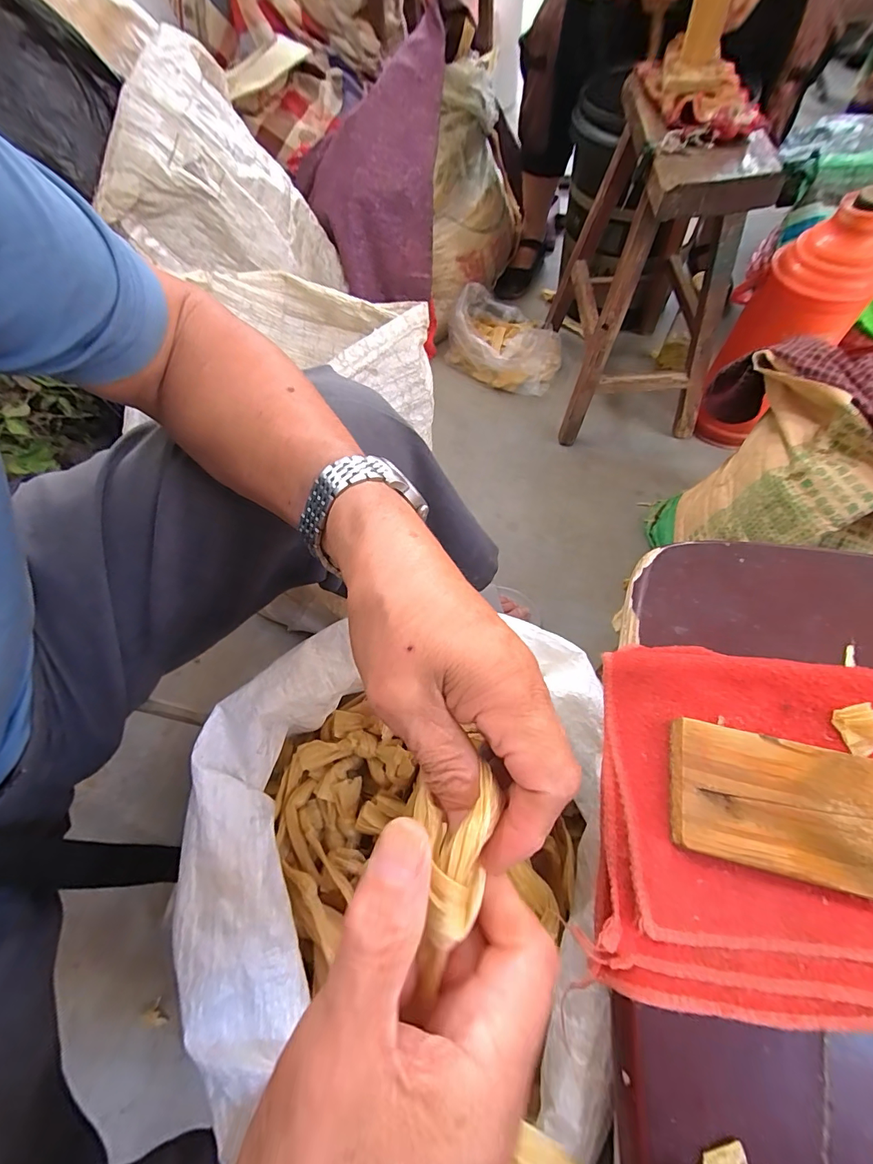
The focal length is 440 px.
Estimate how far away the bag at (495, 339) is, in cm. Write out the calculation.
Endpoints: (451, 316), (552, 380)
Real size: about 26.7 cm
Size in the image = sqrt((552 - 451)^2 + (380 - 316)^2) = 120 px
Distance = focal length * real size / size in the image = 440 * 26.7 / 120 = 97.9 cm
